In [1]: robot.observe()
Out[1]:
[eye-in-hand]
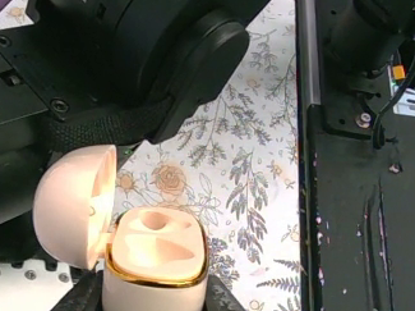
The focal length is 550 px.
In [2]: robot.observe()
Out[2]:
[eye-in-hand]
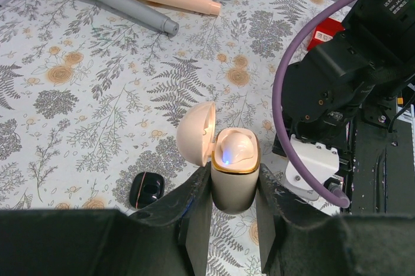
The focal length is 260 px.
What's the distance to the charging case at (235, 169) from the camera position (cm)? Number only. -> 10.9
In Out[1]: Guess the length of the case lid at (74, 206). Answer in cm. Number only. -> 2.6
